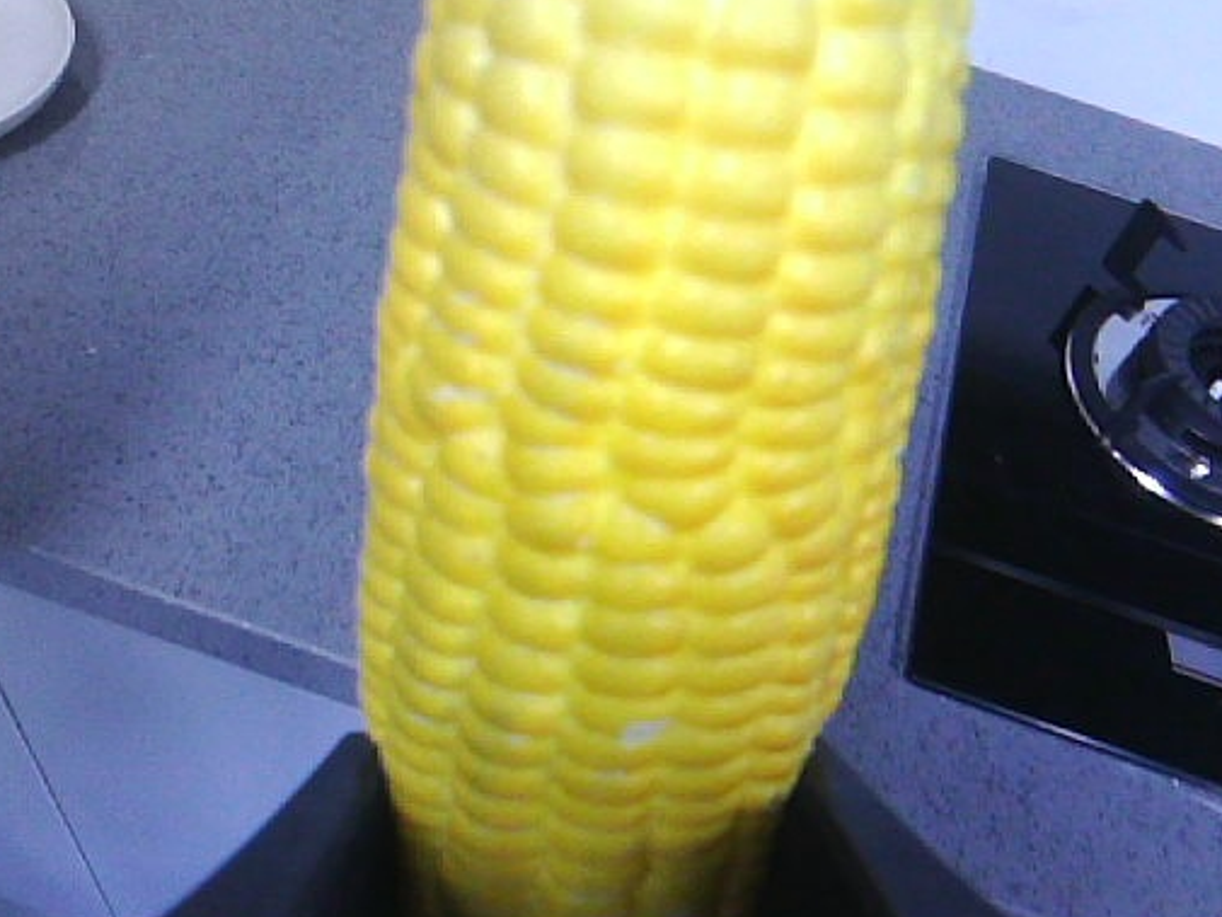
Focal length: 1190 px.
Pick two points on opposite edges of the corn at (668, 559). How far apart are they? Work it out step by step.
True span ≈ 4.3 cm
Edges: (368, 517), (874, 589)
Apparent span = sqrt((874 - 368)^2 + (589 - 517)^2) = 511 px
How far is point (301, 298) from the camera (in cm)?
55.7
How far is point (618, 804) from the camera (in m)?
0.10
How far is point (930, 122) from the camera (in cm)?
8.1
